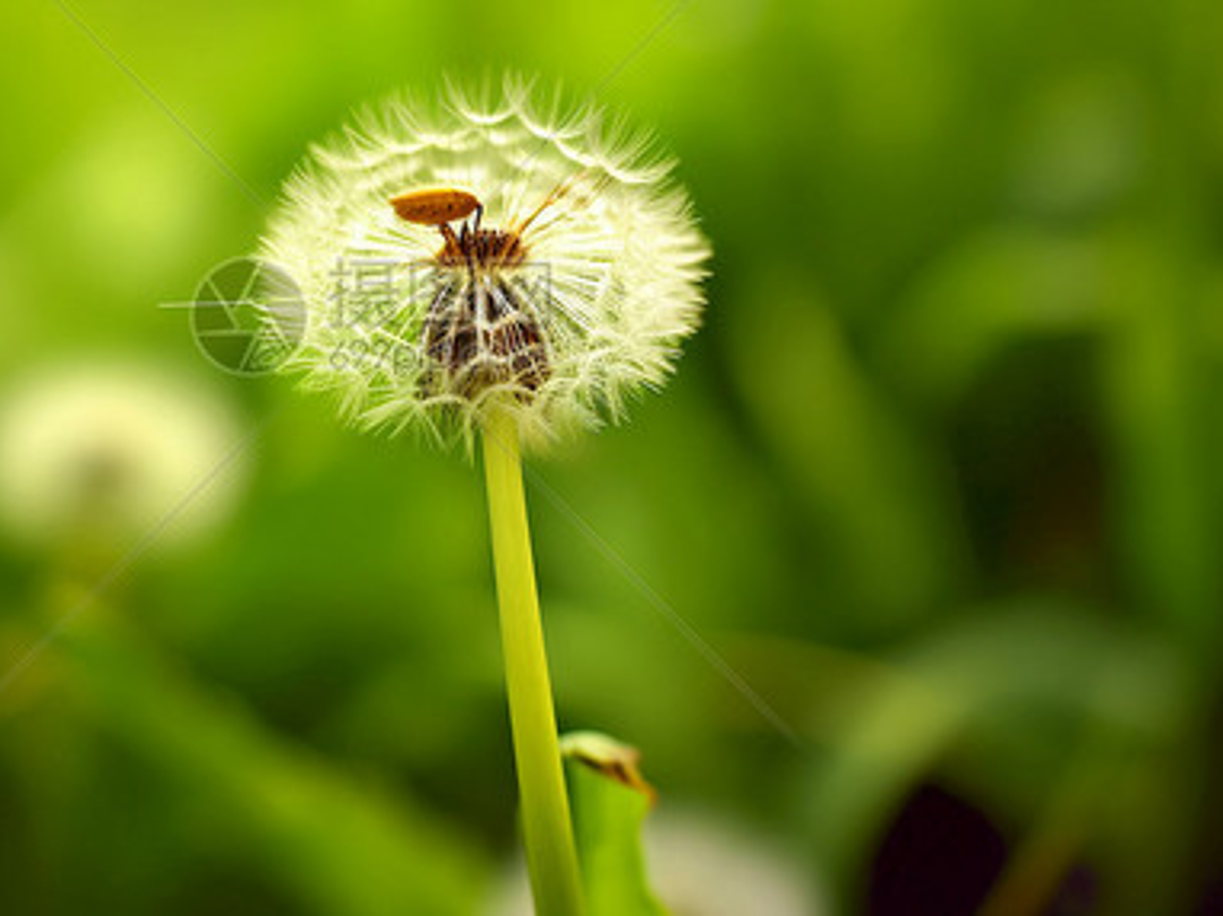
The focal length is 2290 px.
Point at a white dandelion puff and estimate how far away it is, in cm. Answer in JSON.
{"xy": [488, 267], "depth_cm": 22.5}
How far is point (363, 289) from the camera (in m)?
0.231
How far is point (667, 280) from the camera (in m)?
0.238
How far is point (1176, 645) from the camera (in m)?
0.371
